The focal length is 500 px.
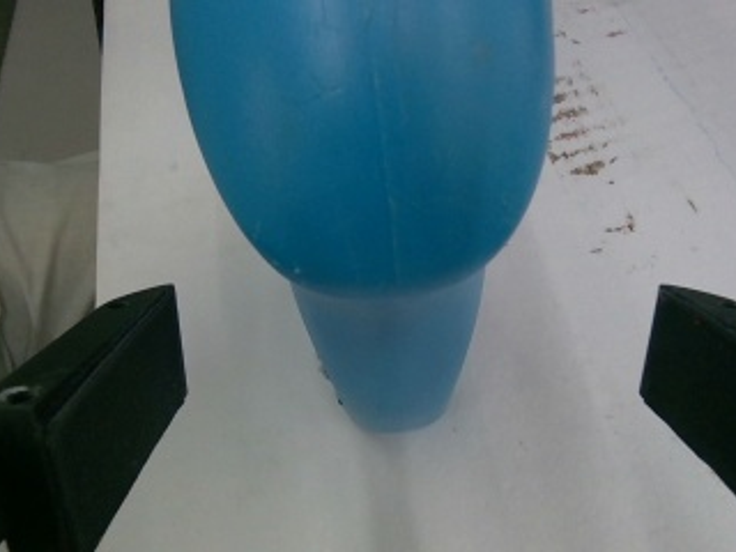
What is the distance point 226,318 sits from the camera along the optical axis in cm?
22.3

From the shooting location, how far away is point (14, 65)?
1.162 metres

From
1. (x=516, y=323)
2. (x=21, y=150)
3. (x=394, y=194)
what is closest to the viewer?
(x=394, y=194)

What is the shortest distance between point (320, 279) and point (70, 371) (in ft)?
0.115

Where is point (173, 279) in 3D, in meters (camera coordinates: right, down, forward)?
(-0.091, 0.002, 0.233)

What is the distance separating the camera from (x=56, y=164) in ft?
1.456

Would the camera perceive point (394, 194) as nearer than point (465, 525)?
Yes

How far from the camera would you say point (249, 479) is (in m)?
0.193

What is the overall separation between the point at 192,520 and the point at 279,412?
0.166 ft

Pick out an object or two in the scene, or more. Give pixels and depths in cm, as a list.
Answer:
- bottle (373, 173): 5.9 cm

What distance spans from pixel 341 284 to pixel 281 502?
15.2 cm

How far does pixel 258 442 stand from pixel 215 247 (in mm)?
95

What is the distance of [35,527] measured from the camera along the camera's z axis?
2.38 inches

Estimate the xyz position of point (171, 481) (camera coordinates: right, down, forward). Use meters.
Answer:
(-0.077, 0.081, 0.195)

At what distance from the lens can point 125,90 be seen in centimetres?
28.9

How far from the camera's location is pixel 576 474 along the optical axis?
0.608 feet

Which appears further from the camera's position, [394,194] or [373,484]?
[373,484]

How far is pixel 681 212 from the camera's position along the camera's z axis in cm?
22.9
